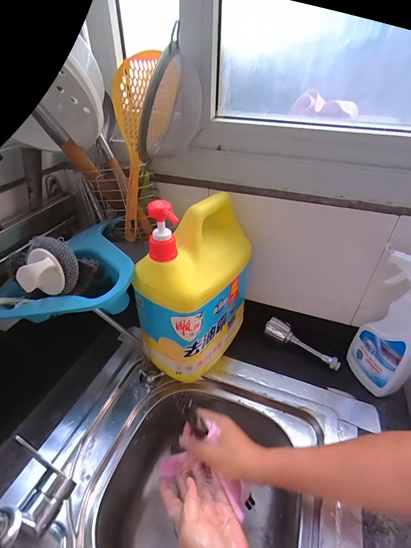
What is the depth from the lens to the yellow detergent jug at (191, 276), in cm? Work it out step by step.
Edge pixels: (211, 195), (189, 383)
Real size parallel to the image plane ≈ 31.4 cm
Size in the image = √((211 - 189)² + (383 - 195)²) = 189 px
Focal length ≈ 280 px
Depth = focal length · real size / size in the image = 280 · 31.4 / 189 = 46.5 cm
